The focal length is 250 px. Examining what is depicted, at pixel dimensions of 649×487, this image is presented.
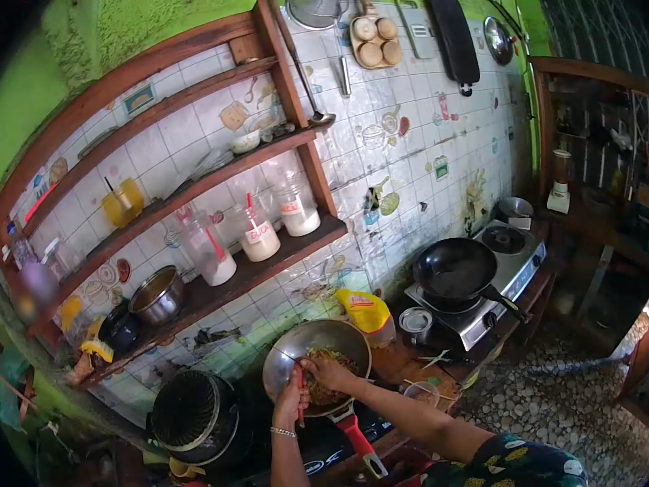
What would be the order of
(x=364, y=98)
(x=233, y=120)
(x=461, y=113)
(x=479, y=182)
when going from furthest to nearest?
(x=479, y=182)
(x=461, y=113)
(x=364, y=98)
(x=233, y=120)

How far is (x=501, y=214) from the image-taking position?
112.7cm

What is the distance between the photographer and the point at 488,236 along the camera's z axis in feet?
3.340

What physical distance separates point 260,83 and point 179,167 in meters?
0.292

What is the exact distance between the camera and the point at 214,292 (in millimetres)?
561

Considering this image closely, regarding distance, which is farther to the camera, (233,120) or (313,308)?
(313,308)

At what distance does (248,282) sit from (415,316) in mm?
609

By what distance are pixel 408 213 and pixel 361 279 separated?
310 millimetres

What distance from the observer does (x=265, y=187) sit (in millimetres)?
641

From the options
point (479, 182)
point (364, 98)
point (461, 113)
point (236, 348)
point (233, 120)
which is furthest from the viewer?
point (479, 182)

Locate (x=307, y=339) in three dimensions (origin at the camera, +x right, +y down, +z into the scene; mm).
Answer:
(-61, 322, 798)

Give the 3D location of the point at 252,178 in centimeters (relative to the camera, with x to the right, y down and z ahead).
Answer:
(-18.7, -16.9, 61.4)

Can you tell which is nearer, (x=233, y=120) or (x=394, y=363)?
(x=233, y=120)

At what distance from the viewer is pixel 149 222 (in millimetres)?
397

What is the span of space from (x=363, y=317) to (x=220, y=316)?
48.7 cm

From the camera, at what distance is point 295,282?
0.791 metres

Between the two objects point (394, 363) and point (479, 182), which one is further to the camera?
point (479, 182)

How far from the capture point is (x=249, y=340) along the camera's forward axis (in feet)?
2.619

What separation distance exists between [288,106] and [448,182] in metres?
0.754

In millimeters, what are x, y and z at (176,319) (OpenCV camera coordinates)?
(-357, 178, 500)

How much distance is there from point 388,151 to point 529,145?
55.88 inches

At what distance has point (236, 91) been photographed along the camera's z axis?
51.5 centimetres

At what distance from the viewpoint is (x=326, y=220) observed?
62.8 centimetres
